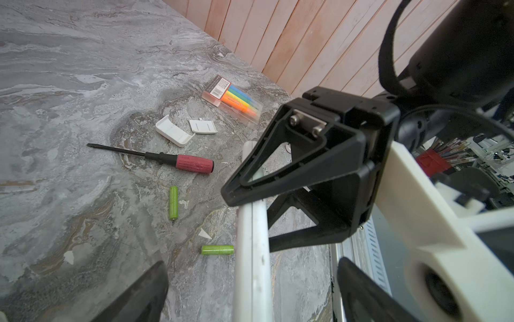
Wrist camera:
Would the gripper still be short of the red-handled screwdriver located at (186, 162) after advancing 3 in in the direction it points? yep
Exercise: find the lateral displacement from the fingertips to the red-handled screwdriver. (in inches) For the red-handled screwdriver: 3.7 in left.
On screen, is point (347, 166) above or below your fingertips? In the photo, point (347, 166) is above the fingertips.
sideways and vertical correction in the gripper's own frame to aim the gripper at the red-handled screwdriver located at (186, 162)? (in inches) It's 3.7 in left and 1.1 in down.
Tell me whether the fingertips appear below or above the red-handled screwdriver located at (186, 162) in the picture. The fingertips appear below the red-handled screwdriver located at (186, 162) in the picture.
